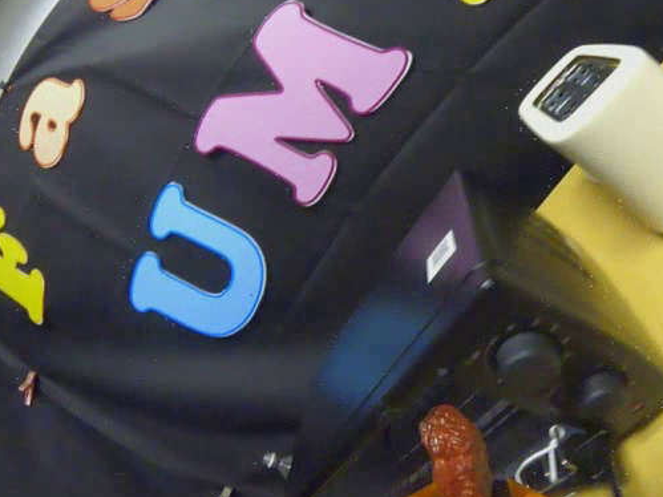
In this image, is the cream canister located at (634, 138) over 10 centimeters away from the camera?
Yes.

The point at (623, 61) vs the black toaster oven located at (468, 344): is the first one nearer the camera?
No.

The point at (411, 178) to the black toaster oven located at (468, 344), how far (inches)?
23.6 inches.

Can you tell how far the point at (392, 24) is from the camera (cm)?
69.1 centimeters.

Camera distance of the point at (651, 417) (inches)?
9.0 inches.

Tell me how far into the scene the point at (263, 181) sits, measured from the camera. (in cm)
82.3 centimeters.

